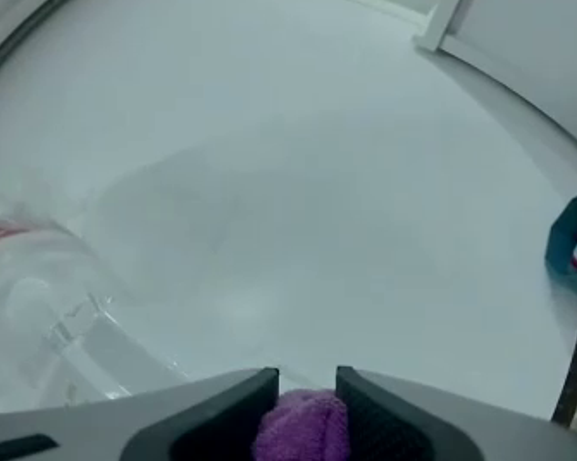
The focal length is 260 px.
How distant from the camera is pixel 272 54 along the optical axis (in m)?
0.687

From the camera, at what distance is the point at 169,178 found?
577 millimetres

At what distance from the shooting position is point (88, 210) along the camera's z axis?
572 mm

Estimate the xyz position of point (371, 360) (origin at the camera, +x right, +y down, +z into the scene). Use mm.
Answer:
(148, 237, 426)

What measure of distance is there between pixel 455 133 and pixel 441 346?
51.8 cm

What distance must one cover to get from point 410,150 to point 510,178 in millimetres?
283

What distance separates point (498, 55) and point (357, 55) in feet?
1.430

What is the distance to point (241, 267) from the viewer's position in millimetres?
499

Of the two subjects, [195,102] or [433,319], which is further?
[195,102]

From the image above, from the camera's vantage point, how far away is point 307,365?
433 mm

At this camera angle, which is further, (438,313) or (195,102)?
(195,102)

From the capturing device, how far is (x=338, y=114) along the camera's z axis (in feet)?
1.969

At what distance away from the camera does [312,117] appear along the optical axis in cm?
60.1

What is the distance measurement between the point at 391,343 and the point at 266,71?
2.414 feet

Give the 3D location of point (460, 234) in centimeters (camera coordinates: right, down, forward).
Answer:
(36.7, 0.6, 48.7)

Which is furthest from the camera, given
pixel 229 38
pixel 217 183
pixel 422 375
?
pixel 229 38

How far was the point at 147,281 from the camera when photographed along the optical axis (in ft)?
1.654
